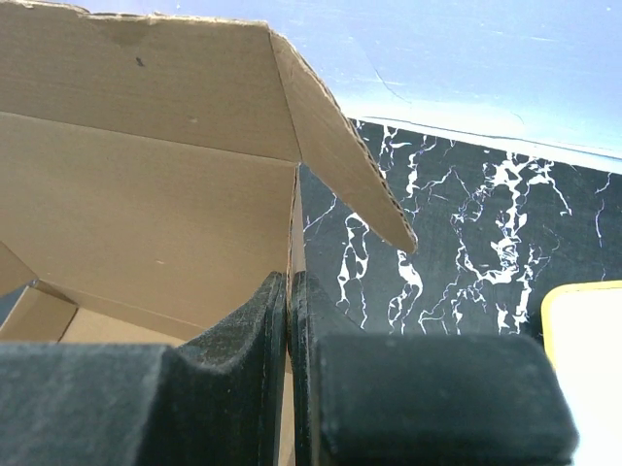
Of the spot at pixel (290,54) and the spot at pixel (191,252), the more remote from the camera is the spot at pixel (191,252).
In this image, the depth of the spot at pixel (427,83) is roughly 416 mm.
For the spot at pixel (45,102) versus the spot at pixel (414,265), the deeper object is the spot at pixel (414,265).
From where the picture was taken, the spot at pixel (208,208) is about 168 mm away.
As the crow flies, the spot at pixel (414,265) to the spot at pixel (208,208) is 247 mm.
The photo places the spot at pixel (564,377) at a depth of 32 mm.
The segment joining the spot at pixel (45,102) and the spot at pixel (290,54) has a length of 105 mm.
